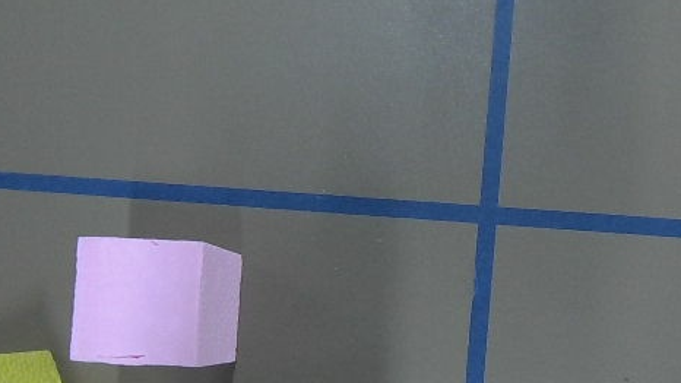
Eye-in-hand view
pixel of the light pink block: (154, 301)
